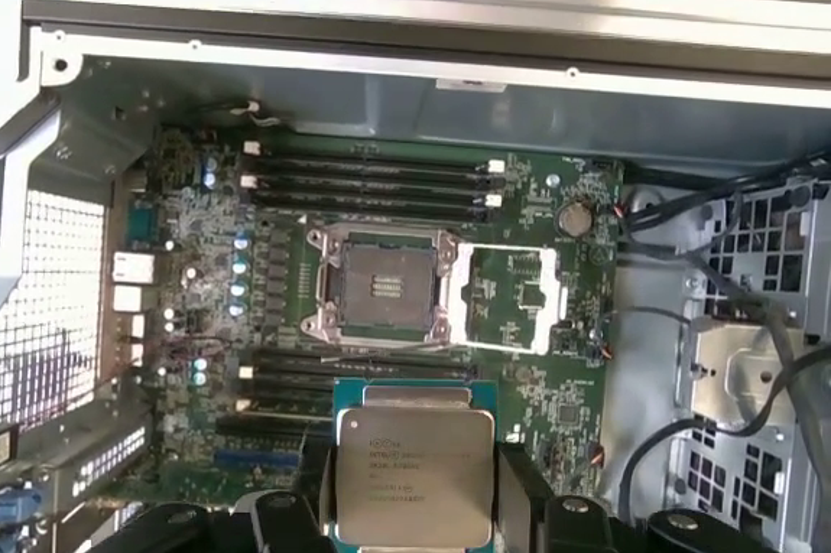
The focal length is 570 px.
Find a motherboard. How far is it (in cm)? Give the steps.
Pixel: (321, 260)
Edge pixels: (150, 310), (608, 347)
Apparent size = sqrt((608 - 150)**2 + (347 - 310)**2) = 459 px
Physical size ~ 28.5 cm
Depth = focal length * physical size / apparent size = 570 * 28.5 / 459 = 35.4 cm
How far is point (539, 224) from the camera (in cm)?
35.7
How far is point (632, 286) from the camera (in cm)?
37.4
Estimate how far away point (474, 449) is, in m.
0.155
